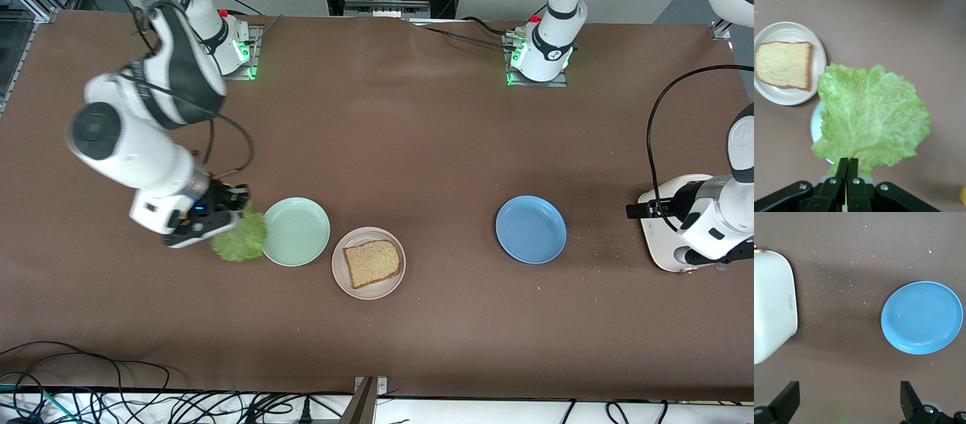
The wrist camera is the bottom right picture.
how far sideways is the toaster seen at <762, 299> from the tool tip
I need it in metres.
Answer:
0.174 metres left
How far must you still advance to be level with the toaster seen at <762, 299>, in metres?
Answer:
About 0.161 metres
